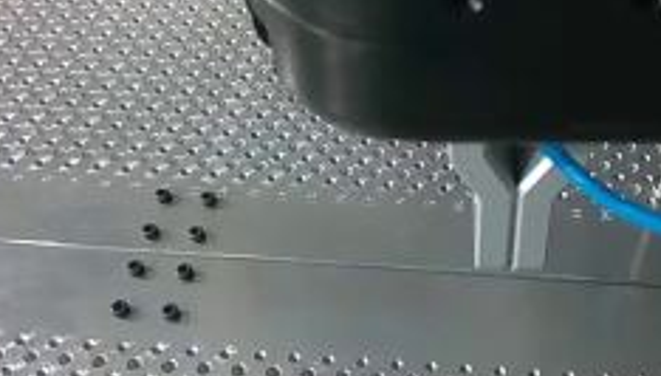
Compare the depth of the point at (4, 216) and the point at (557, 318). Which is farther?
the point at (4, 216)
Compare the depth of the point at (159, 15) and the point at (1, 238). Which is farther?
the point at (159, 15)
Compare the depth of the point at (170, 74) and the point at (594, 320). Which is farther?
the point at (170, 74)
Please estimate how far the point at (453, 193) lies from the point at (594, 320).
It's about 13 centimeters.
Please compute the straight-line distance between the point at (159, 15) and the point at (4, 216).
My estimate is 22 centimeters.
